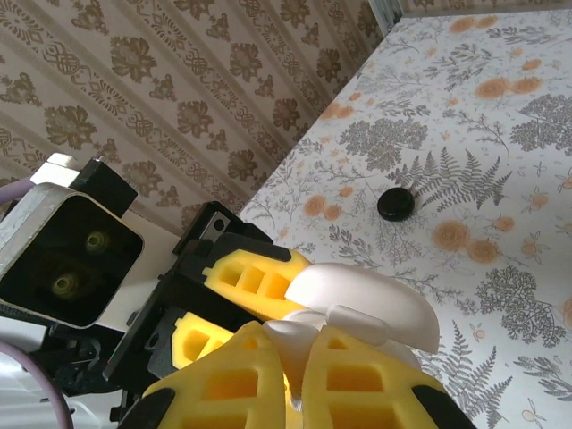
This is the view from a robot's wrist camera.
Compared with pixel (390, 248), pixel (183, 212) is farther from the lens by 236 millimeters.
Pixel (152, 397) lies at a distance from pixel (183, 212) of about 652 millimeters.
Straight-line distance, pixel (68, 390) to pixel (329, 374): 257 millimeters.
